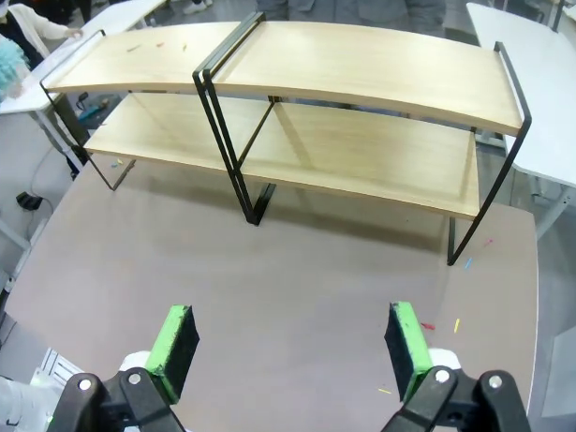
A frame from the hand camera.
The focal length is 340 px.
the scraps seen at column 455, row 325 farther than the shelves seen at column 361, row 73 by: 14 centimetres
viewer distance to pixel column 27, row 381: 123 centimetres
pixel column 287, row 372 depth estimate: 53 centimetres
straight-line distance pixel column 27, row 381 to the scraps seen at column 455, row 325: 192 centimetres
